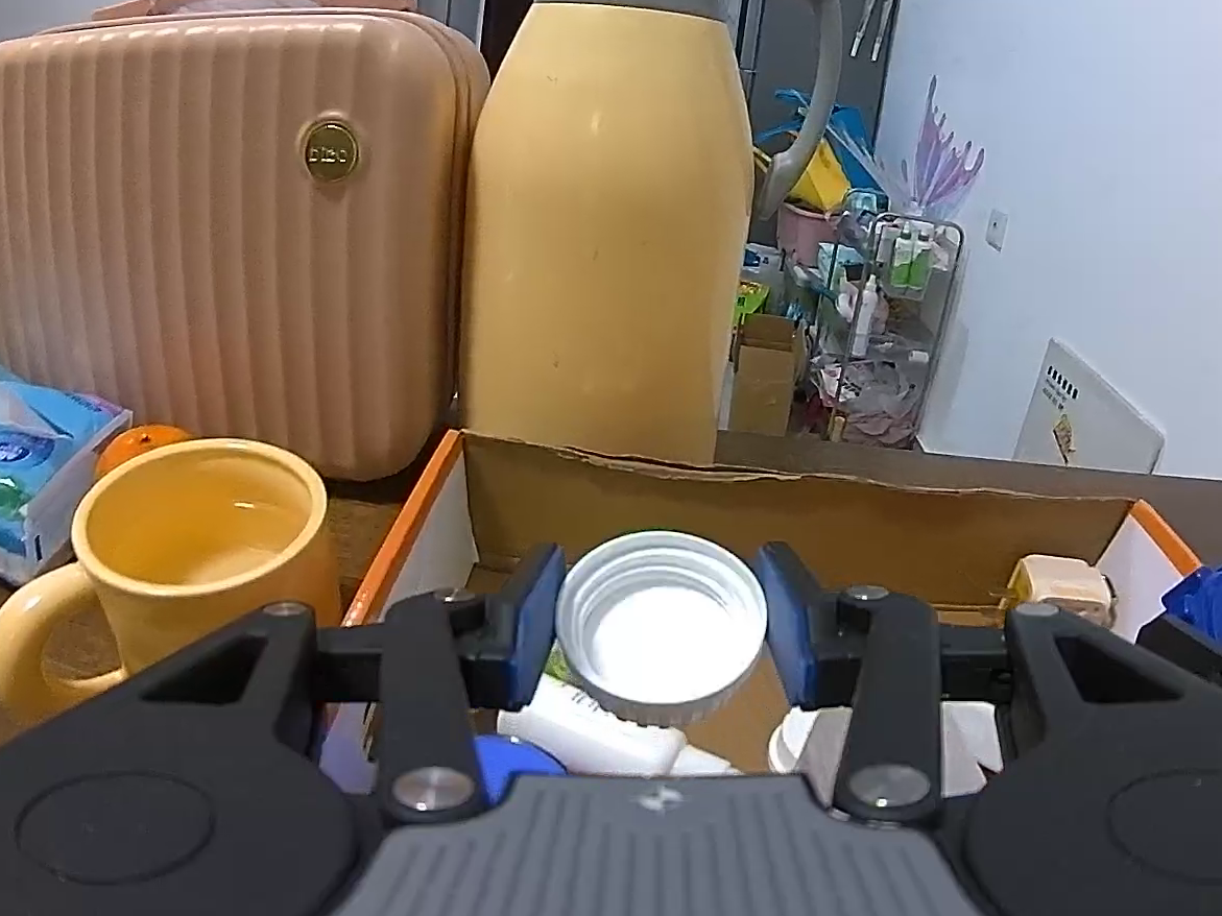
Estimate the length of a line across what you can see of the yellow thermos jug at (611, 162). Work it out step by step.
True span: about 14.7 cm
Edges: (476, 135), (783, 197)
Apparent span = sqrt((783 - 476)^2 + (197 - 135)^2) = 313 px
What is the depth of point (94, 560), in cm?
19.3
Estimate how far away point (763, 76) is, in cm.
268.5
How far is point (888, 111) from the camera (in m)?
2.609
